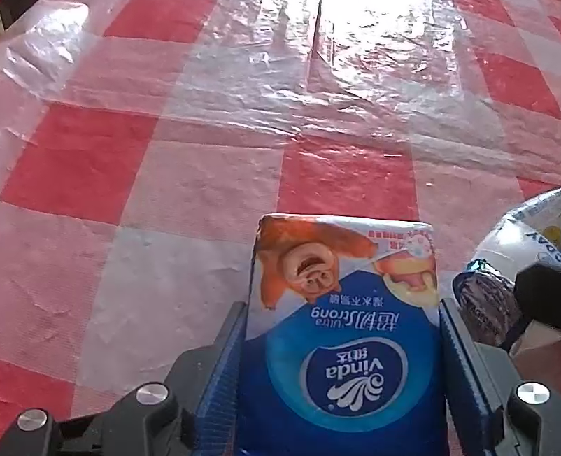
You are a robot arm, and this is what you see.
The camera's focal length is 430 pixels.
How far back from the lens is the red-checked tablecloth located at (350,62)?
About 0.212m.
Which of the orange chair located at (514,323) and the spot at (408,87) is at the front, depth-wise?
I'd need a view that shows the orange chair, and this one doesn't.
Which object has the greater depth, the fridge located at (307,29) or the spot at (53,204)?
The camera can't see the fridge from here.
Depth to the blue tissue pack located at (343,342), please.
Roughly 0.103m from the viewpoint.
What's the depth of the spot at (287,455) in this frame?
0.090m from the camera.
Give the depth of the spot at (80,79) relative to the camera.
Close to 0.183m.
